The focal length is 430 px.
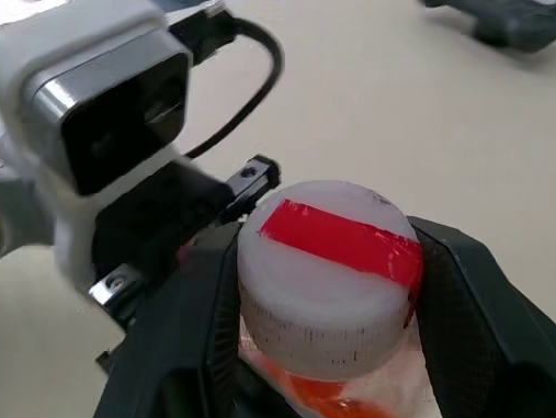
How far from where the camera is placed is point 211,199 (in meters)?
0.152

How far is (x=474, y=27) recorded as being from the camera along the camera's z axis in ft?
1.943

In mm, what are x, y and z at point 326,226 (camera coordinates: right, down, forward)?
(10, 3, 87)

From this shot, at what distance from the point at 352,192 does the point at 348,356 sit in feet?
0.114

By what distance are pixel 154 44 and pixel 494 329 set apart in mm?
103

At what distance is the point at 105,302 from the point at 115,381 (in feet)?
0.241

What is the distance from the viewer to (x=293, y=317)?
78 millimetres

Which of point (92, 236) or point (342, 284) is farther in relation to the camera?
point (92, 236)

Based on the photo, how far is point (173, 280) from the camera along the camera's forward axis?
77 millimetres

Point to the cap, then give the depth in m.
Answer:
[328, 260], 0.083 m

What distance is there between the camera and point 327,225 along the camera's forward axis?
0.087 m

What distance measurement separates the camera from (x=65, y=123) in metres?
0.102

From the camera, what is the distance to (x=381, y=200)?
3.73 inches

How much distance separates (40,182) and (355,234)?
0.354 ft

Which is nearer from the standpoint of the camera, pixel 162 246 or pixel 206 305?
pixel 206 305

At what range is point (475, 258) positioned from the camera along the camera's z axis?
7.5cm

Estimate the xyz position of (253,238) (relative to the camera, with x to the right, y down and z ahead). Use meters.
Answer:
(-0.005, 0.006, 0.089)

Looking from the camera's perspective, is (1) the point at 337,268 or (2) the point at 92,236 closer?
(1) the point at 337,268
